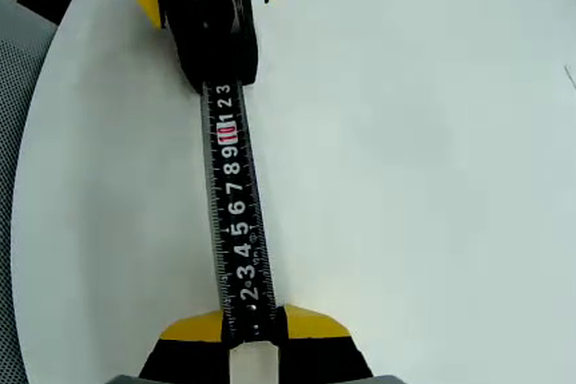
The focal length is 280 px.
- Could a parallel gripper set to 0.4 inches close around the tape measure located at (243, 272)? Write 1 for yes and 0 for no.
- 0
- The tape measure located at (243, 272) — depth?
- Depth: 11.7 centimeters.
